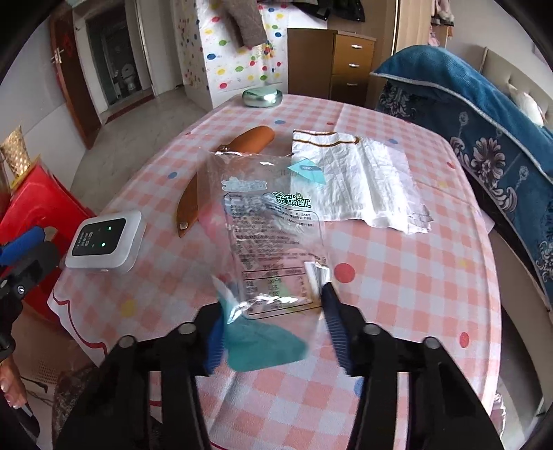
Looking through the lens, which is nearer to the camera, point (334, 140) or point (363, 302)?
point (363, 302)

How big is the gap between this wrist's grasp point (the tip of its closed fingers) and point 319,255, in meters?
0.035

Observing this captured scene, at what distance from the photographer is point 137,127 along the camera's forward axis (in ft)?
4.439

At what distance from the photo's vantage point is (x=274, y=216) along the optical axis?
143 millimetres

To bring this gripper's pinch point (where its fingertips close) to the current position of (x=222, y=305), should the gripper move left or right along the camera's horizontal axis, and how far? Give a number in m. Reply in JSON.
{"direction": "left", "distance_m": 0.030}

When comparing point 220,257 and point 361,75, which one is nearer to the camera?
point 220,257

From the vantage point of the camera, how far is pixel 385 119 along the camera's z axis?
11.47 inches

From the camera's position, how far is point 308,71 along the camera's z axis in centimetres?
108.9

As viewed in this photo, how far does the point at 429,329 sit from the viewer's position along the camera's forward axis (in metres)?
0.109

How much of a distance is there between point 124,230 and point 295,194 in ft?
0.465

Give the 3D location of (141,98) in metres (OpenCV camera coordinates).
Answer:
(-1.974, -1.973, 2.093)

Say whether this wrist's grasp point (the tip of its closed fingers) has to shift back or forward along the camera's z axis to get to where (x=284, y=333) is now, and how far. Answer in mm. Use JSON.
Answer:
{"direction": "back", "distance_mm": 21}

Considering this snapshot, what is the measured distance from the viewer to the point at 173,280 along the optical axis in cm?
13.5

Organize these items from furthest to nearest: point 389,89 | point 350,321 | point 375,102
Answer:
point 375,102 → point 389,89 → point 350,321

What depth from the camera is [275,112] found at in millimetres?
287

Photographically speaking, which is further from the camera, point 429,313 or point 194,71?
point 194,71

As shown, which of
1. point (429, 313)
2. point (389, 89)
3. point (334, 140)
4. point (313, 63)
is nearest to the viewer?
point (429, 313)

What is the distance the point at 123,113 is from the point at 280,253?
2.978 m

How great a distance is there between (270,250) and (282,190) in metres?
0.053

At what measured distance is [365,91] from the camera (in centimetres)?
115.3

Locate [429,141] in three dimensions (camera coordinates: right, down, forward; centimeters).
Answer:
(24.6, -15.5, 26.0)

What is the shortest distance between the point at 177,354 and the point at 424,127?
59.0 cm

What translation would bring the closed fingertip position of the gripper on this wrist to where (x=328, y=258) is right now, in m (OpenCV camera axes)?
(0.033, -0.021, 0.015)

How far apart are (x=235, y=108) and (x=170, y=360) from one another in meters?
0.360

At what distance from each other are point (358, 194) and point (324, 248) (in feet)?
0.172

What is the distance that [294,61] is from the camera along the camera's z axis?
3.661 feet

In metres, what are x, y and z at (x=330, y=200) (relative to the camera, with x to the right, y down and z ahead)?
(0.038, -0.026, 0.155)
